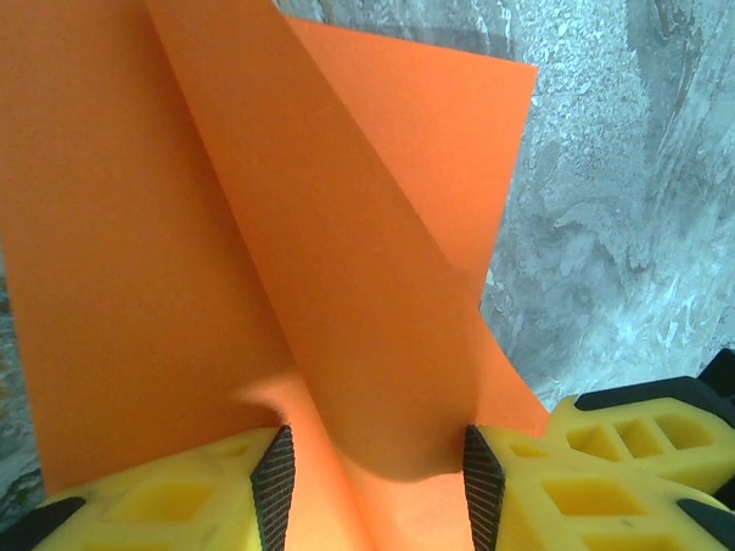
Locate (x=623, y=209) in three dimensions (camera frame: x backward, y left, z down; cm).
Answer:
(-18.4, -10.0, -2.6)

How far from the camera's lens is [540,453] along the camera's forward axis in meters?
0.076

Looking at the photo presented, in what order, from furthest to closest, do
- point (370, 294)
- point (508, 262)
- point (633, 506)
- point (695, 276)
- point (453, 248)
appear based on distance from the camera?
point (695, 276) → point (508, 262) → point (453, 248) → point (370, 294) → point (633, 506)

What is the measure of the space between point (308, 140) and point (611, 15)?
0.108 meters

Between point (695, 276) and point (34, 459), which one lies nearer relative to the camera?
point (34, 459)

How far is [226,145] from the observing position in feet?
0.201

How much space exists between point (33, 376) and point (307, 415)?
45 millimetres

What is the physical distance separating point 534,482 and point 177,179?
0.209ft

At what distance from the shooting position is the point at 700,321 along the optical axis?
42.4cm

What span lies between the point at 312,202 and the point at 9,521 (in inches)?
2.30

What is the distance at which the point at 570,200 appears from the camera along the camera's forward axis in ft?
0.484

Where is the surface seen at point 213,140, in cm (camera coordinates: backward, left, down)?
(-6.0, 1.9, -1.7)

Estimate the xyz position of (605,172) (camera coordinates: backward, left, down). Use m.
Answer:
(-0.159, -0.080, -0.035)

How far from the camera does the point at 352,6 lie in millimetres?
71

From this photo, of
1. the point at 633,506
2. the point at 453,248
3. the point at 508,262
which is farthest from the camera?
the point at 508,262

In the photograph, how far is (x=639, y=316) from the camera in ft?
0.852

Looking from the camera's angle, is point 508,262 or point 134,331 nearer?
point 134,331

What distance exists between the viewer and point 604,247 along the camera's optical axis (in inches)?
7.21

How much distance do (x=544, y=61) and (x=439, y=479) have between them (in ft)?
0.319

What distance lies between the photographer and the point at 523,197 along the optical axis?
12.7cm

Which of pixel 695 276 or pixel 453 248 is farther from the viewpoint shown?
pixel 695 276

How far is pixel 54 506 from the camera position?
62mm

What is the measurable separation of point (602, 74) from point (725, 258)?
359 millimetres
